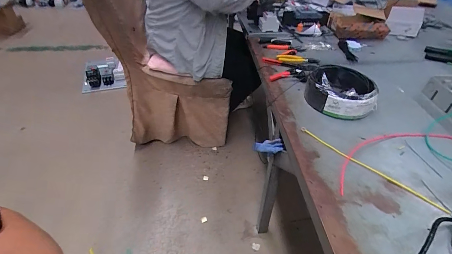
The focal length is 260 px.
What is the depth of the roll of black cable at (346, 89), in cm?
75.8
